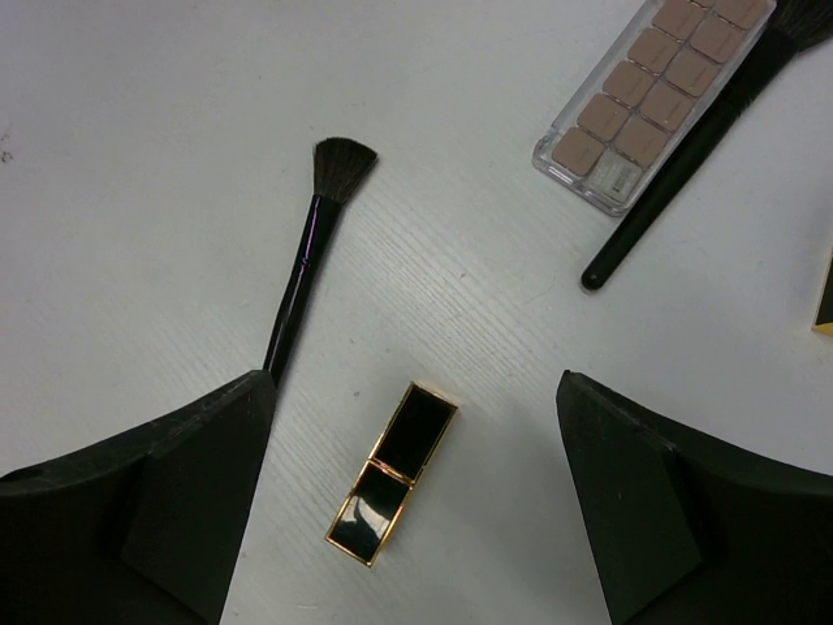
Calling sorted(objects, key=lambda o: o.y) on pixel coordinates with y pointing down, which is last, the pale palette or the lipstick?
the lipstick
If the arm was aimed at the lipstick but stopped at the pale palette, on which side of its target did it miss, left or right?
right
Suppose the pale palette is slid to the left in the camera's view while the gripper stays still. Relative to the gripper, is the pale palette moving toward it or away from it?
toward it
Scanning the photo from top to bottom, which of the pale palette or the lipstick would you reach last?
the lipstick
